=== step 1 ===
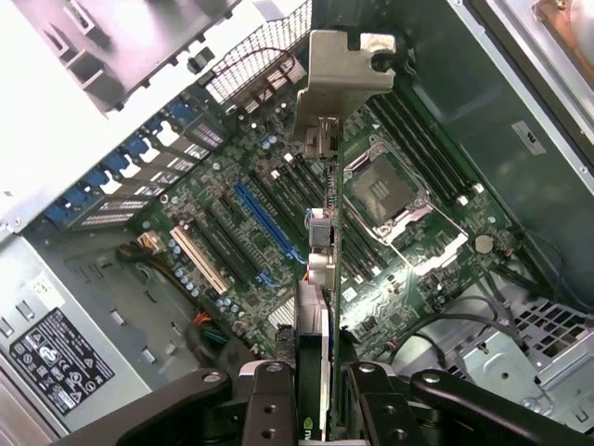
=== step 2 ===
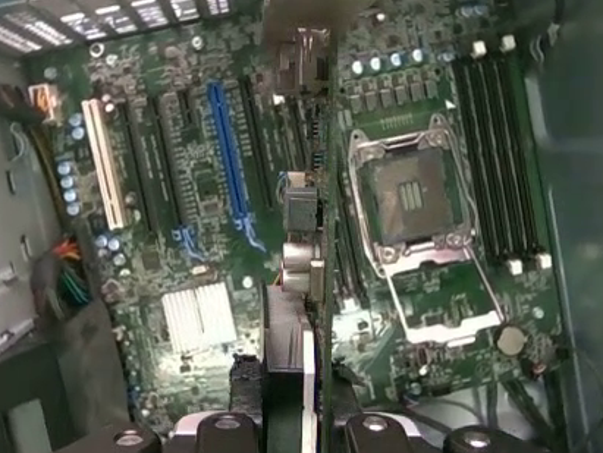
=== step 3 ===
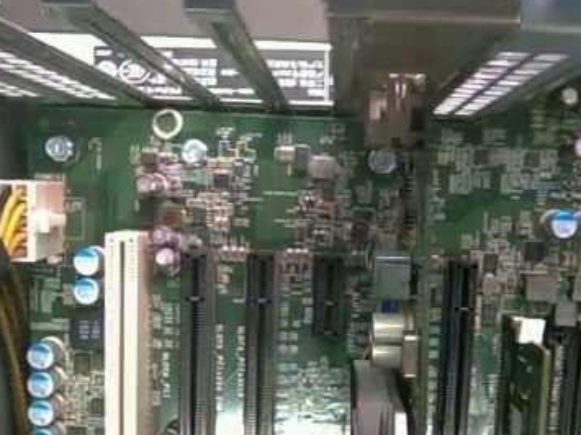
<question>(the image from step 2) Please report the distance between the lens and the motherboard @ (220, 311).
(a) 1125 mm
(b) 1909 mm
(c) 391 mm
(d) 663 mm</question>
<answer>c</answer>
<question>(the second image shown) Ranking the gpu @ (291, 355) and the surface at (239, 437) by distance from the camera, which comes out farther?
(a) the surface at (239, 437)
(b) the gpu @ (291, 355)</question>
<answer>b</answer>
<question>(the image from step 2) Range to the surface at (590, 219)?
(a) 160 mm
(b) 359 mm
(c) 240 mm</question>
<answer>b</answer>
